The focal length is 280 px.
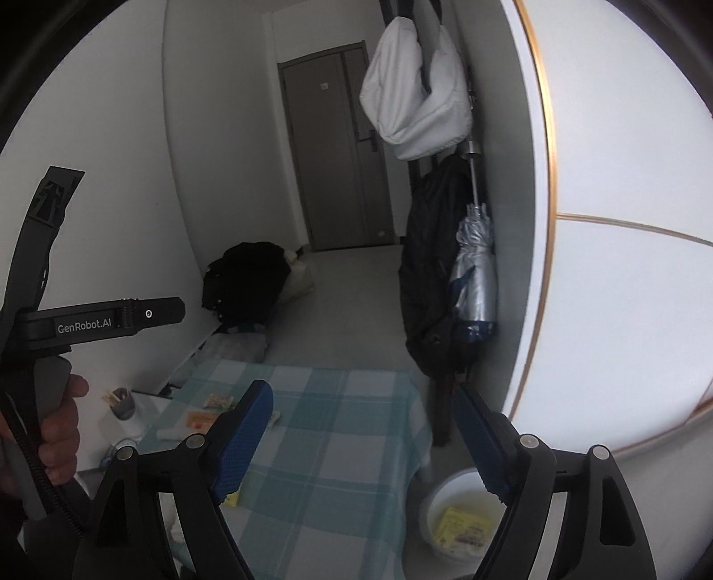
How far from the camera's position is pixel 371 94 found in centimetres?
38.0

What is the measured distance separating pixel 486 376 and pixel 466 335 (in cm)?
13.0

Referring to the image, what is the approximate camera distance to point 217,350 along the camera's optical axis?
3.680 feet

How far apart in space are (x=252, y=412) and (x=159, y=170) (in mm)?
1460

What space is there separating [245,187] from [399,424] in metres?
1.938

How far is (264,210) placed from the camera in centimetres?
199.6

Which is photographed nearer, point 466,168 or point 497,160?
point 497,160

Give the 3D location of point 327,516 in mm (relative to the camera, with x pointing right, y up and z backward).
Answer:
(-41, -233, -245)

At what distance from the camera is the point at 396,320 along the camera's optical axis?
4.529 feet

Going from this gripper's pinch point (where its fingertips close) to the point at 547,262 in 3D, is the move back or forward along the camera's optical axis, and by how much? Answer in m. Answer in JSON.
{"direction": "forward", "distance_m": 0.125}

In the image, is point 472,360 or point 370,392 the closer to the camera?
point 370,392

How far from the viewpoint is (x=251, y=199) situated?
1.796m

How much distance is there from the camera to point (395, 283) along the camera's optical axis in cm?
177.6

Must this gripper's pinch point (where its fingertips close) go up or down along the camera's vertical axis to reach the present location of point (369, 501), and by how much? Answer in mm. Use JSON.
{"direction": "down", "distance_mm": 180}

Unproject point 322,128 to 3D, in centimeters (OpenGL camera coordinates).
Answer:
(-37.6, 164.2, -208.3)

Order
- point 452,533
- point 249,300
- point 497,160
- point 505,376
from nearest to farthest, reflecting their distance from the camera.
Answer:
1. point 497,160
2. point 505,376
3. point 452,533
4. point 249,300

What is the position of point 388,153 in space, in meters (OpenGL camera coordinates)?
(0.217, 1.361, -2.115)

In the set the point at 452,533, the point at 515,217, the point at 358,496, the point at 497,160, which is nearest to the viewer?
the point at 358,496

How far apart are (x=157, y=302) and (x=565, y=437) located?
2.174 ft

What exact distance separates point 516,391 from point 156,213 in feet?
4.838

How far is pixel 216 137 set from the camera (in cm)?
131.9

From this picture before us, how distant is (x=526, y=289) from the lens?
11.29 inches

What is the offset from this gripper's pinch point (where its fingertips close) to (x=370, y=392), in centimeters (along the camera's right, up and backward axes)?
(0.9, -9.1, -28.3)

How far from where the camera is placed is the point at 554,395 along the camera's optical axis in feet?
1.151

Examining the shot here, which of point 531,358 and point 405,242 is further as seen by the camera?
point 405,242

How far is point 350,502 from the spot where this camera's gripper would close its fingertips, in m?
0.226

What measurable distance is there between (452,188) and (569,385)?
15.05 inches
